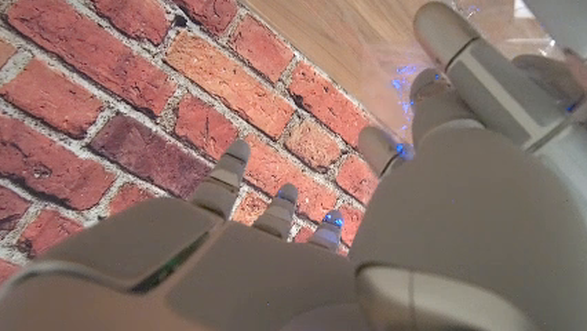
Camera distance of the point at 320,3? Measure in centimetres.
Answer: 32.1
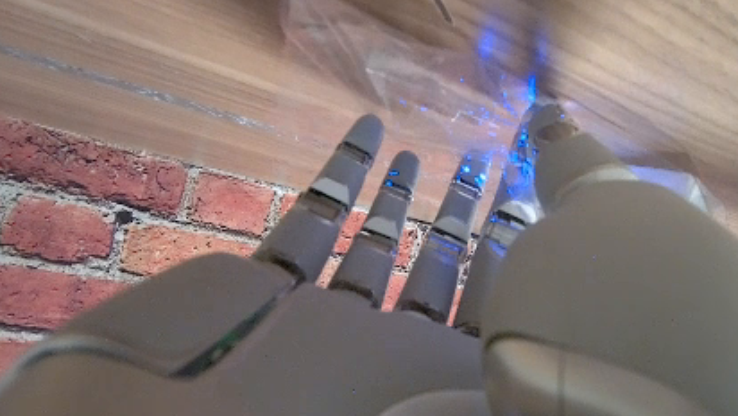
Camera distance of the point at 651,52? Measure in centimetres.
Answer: 10.3
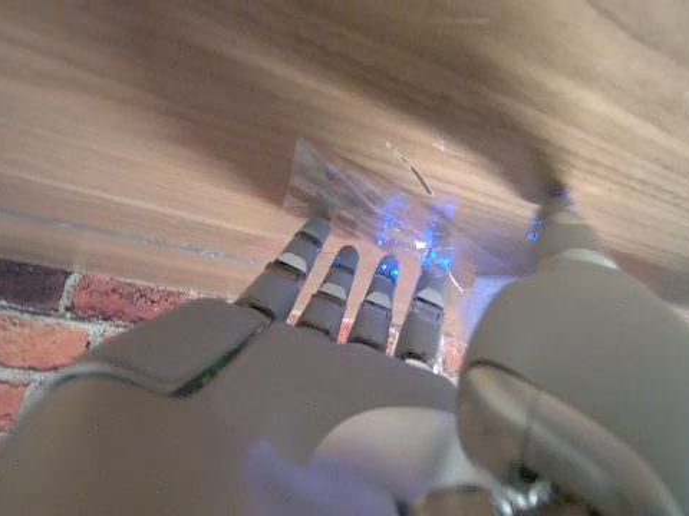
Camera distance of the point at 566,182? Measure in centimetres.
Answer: 10.9
